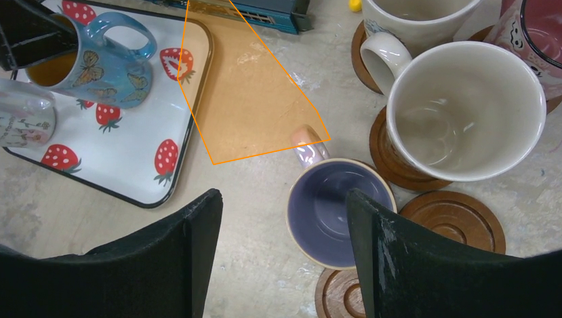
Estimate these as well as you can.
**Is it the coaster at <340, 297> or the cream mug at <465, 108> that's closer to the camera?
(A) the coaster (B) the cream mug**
B

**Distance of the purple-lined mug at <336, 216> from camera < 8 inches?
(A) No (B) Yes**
A

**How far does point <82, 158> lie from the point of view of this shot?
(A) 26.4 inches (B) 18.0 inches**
B

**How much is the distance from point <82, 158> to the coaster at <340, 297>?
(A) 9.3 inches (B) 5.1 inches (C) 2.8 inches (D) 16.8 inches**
D

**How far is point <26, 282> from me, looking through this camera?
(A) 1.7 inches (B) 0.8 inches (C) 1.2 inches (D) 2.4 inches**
A

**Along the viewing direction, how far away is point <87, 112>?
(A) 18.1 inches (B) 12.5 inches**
A

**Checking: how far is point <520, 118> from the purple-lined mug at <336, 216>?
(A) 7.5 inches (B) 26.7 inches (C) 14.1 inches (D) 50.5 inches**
A

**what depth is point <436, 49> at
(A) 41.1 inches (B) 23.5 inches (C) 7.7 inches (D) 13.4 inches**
C

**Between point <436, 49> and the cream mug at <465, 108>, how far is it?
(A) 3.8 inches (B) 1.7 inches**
A

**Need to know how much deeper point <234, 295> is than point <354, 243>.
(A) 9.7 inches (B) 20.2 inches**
A

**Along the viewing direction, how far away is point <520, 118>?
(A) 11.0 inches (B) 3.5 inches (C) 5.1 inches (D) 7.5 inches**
D

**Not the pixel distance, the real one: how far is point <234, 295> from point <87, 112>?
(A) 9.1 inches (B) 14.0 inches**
B

